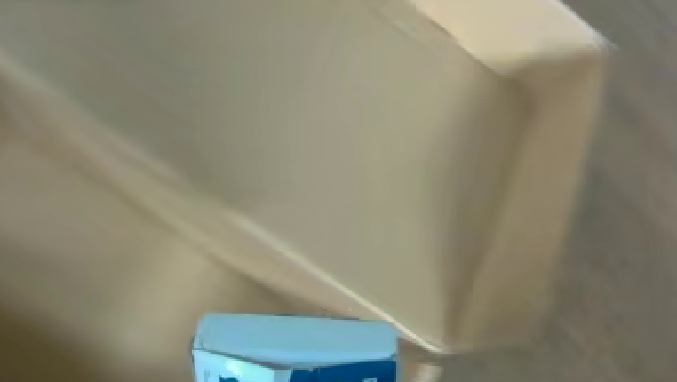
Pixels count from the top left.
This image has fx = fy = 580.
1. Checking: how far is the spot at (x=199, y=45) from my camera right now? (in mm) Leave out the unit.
195
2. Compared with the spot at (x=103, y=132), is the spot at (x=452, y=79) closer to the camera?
no
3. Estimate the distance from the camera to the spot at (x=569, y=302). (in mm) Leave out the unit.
323
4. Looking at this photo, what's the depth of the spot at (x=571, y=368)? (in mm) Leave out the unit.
317
